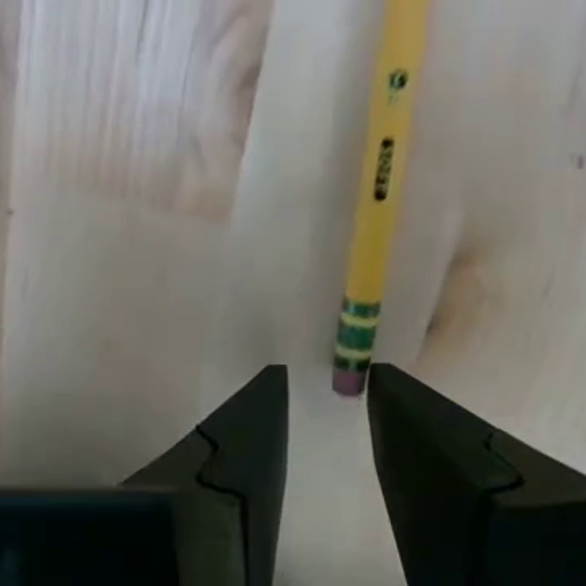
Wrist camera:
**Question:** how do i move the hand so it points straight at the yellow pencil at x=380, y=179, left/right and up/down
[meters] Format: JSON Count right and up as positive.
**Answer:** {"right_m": 0.008, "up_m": 0.043}

